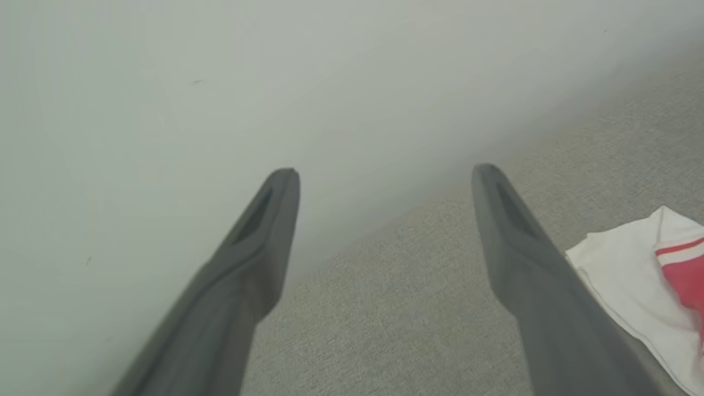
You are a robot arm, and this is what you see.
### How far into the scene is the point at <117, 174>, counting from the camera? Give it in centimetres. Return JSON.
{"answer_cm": 48.1}

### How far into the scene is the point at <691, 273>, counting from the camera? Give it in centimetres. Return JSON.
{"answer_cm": 24.4}

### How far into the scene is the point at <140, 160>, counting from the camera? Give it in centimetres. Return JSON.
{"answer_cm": 47.9}

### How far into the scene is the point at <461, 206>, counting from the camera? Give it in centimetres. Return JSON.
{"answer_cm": 40.4}

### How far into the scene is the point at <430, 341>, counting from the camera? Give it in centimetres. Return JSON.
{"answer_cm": 31.2}

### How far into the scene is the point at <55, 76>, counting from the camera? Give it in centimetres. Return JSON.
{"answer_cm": 41.7}

